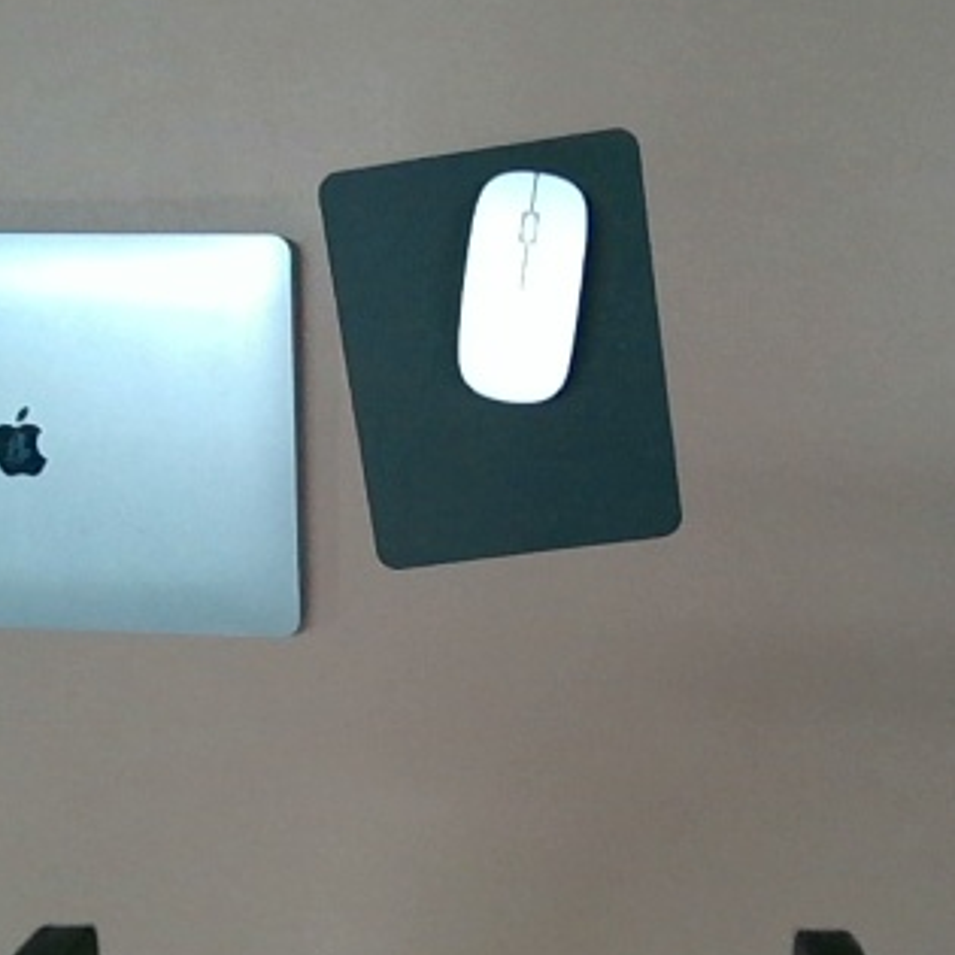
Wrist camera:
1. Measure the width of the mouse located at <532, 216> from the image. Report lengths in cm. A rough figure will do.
~6 centimetres
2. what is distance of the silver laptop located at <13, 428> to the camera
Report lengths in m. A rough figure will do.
~0.63 metres
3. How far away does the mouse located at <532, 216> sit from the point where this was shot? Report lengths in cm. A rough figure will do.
~58 centimetres
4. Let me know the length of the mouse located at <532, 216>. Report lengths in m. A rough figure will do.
~0.11 metres
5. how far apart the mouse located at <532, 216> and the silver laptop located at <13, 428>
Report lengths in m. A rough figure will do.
~0.30 metres
